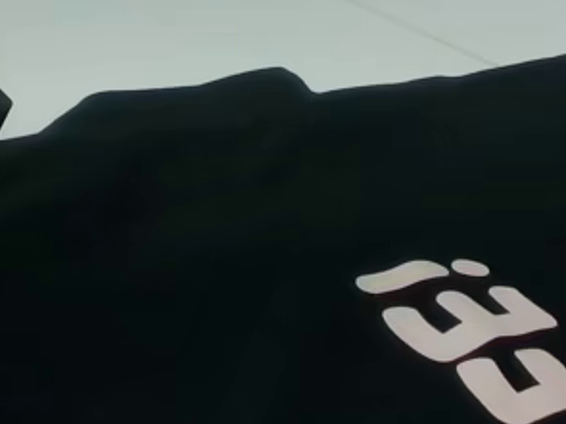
Input: how far away is the surface at (98, 359) from the shirt at (330, 271)
[A] 21 cm
[B] 10 cm
Output: [B]
Input: Tell me the distance from the viewpoint to the surface at (486, 269).
[A] 202 cm
[B] 123 cm
[C] 45 cm
[D] 74 cm
Output: [C]
Input: At what distance from the camera does the surface at (98, 359) appear?
[A] 9 cm
[B] 39 cm
[C] 15 cm
[D] 24 cm
Output: [B]
Input: Is the surface at (444, 421) nearer the camera than the surface at (474, 213), or is it the reverse?
[A] the surface at (444, 421)
[B] the surface at (474, 213)
Output: [A]
Input: I'd like the distance from the camera to the shirt at (330, 271).
[A] 136 cm
[B] 78 cm
[C] 44 cm
Output: [C]
